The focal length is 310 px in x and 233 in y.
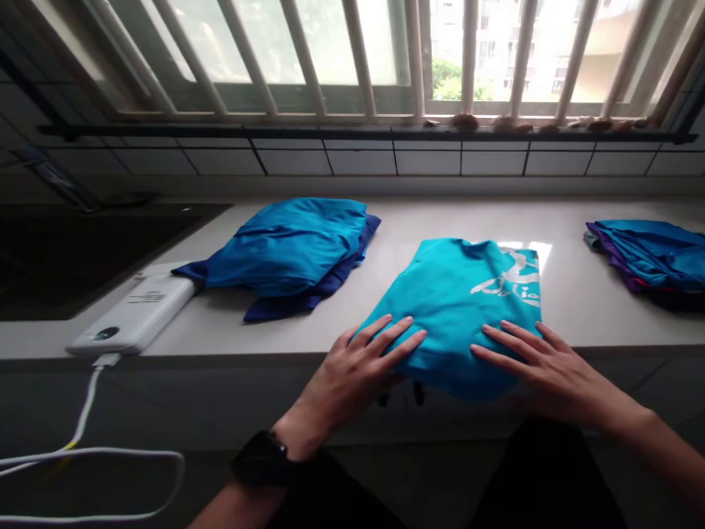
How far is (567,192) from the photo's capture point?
0.634 meters

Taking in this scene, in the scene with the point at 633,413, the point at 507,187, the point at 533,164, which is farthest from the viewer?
the point at 507,187

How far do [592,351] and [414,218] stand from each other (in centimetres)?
46.7

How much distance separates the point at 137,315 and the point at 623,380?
710 mm

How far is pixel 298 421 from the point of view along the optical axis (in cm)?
34.2

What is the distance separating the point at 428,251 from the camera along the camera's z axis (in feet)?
1.620

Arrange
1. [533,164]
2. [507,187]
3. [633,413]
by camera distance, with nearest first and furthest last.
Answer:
[633,413] → [533,164] → [507,187]

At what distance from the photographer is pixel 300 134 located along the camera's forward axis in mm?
705

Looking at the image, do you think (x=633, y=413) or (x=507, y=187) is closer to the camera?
(x=633, y=413)

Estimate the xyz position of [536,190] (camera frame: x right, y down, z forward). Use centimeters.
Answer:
(43.8, -24.2, 65.8)

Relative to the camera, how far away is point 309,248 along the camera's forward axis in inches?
18.87

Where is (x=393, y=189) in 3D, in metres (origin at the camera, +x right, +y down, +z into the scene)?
(0.100, -0.243, 0.764)

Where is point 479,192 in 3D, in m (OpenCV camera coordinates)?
(0.300, -0.235, 0.700)

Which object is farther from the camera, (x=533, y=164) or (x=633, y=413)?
(x=533, y=164)

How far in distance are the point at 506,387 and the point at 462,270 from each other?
0.209m

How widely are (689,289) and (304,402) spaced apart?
0.495m

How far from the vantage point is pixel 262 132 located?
0.723m

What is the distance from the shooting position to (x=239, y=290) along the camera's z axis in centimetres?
53.6

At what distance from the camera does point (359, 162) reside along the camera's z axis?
72.5 cm

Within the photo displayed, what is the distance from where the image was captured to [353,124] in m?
0.662

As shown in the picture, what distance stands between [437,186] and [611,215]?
41.3cm

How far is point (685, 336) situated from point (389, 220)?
0.562 metres
